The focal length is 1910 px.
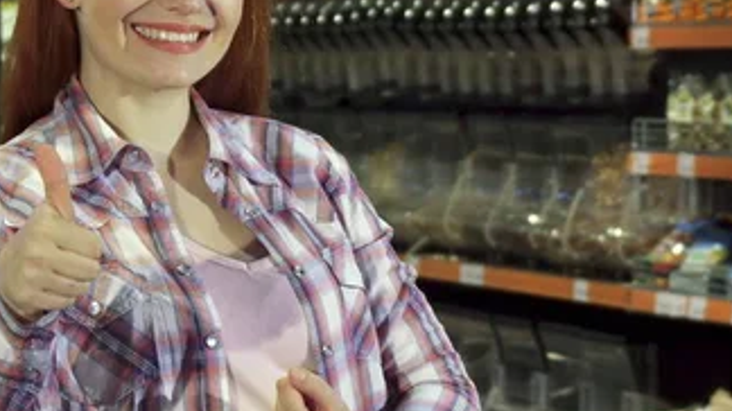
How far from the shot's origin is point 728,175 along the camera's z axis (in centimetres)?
463

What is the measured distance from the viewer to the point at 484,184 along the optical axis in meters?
5.64

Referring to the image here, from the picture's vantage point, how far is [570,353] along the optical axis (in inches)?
216

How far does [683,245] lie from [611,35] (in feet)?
2.09

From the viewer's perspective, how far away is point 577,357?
5.45m

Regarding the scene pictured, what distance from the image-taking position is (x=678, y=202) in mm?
5093

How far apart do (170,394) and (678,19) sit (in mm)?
3258

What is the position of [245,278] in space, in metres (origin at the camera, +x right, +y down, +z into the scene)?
(-0.11, 0.07, 1.78)

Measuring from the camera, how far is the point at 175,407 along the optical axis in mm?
1702

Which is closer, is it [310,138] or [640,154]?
[310,138]

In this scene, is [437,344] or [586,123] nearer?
[437,344]

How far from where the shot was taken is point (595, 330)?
17.8 feet

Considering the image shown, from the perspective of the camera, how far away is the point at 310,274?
1795mm

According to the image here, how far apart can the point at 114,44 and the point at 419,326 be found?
0.41 m

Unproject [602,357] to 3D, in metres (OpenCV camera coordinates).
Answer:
(0.66, 0.43, 5.37)

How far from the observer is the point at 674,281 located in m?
4.80

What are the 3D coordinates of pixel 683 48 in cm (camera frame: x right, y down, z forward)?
(84, -41, 504)

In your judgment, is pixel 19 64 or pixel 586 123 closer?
pixel 19 64

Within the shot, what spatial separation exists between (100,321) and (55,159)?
0.63ft

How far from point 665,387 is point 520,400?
479 mm

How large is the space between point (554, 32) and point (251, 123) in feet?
11.1
